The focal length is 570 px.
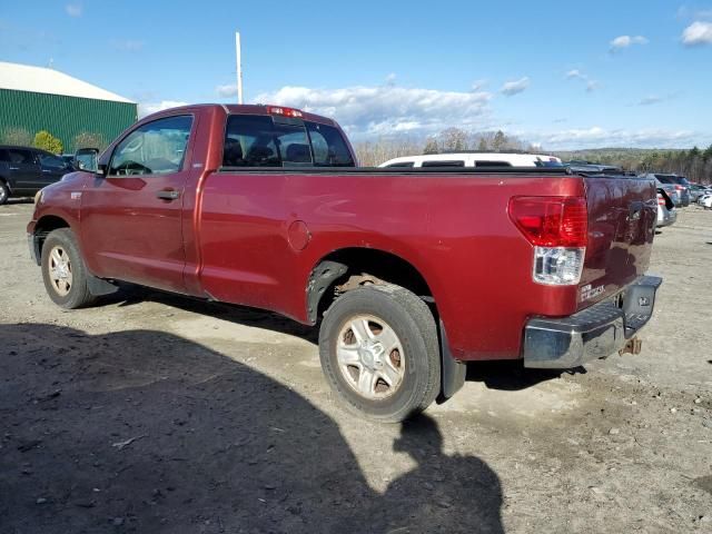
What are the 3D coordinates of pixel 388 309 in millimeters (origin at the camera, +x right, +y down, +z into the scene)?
(194, 253, 3367)

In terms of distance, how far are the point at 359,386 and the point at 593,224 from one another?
170 cm

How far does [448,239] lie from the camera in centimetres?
304

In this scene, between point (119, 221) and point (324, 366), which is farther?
point (119, 221)

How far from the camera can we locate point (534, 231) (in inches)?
110

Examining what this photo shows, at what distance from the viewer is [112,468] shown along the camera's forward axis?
2949mm

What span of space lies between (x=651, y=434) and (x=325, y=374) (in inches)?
80.2

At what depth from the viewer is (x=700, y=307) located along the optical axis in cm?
658

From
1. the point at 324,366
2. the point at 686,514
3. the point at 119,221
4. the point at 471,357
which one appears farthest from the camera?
the point at 119,221

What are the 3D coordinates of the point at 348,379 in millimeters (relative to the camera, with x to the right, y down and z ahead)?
(-47, 728, 3676)

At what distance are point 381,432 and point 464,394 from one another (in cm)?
87

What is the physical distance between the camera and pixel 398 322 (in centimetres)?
333

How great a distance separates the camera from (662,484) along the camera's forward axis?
2.89 metres

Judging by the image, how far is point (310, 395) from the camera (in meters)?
3.92

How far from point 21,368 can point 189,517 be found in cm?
247

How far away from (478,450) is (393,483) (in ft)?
2.04

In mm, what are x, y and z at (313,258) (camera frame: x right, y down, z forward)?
(-277, -54, 3691)

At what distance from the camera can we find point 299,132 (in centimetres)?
520

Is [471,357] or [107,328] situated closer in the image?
[471,357]

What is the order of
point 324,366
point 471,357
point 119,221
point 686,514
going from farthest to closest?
point 119,221
point 324,366
point 471,357
point 686,514

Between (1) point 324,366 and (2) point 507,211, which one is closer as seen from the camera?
(2) point 507,211

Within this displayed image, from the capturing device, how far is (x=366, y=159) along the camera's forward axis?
773 inches

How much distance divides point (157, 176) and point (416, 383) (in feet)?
9.25
